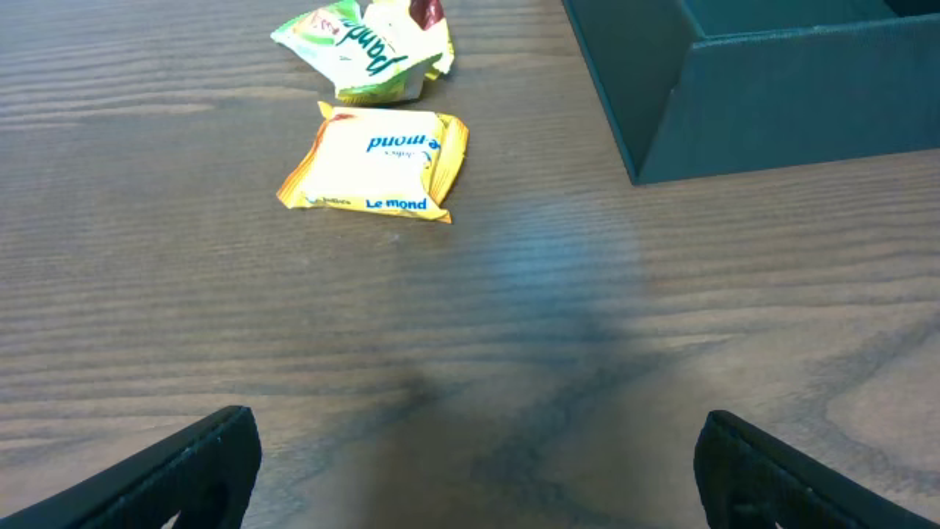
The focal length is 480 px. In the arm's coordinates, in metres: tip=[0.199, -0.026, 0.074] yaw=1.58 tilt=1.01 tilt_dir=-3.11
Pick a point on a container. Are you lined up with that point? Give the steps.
Container: at (764, 88)
Spot straight below the gripper: (478, 486)
Gap right in the image ~ 0.111 m
Gap up in the image ~ 0.133 m
Image right, in the arm's axes = (cos(yaw), sin(yaw)) = (cos(1.58), sin(1.58)) = (-0.009, 1.000)
Image up, in the arm's axes = (-sin(yaw), cos(yaw)) = (-1.000, -0.009)
Move = gap right * image right + gap up * image up = 0.111 * (-0.009, 1.000) + 0.133 * (-1.000, -0.009) = (-0.134, 0.110) m
Target = tip + move = (0.199, -0.026) + (-0.134, 0.110) = (0.065, 0.084) m
Length of the move = sqrt((-0.134)**2 + 0.110**2) = 0.173 m
Lined up (within 0.02 m)? 0.173 >= 0.02, so no
